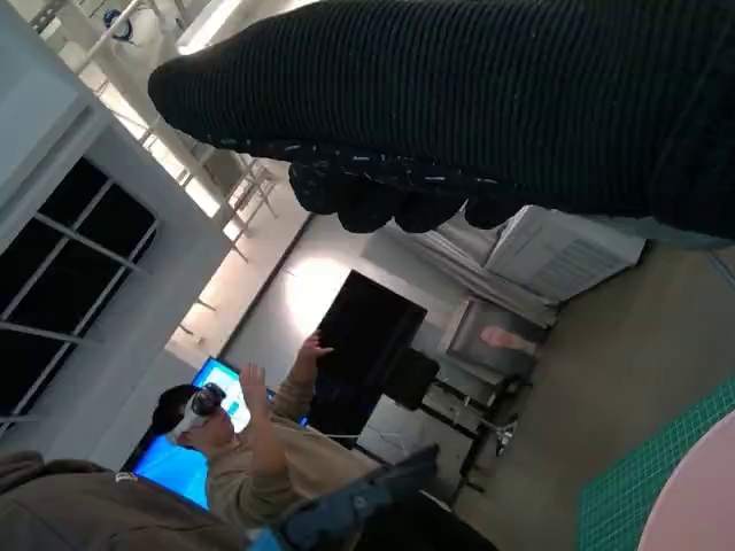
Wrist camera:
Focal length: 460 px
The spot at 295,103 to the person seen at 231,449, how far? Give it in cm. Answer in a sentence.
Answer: Between the spot at 295,103 and the person seen at 231,449, the distance is 121.2 centimetres.
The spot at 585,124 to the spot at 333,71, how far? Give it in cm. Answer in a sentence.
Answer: Between the spot at 585,124 and the spot at 333,71, the distance is 3.8 centimetres.
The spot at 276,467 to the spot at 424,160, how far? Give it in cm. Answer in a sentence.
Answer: Between the spot at 276,467 and the spot at 424,160, the distance is 93.7 centimetres.
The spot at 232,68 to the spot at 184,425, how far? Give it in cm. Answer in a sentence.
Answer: Between the spot at 232,68 and the spot at 184,425, the distance is 126.8 centimetres.
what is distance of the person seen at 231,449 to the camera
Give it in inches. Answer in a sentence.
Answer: In this image, the depth of the person seen at 231,449 is roughly 45.2 inches.
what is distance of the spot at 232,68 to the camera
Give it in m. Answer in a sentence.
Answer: The spot at 232,68 is at a depth of 0.080 metres.
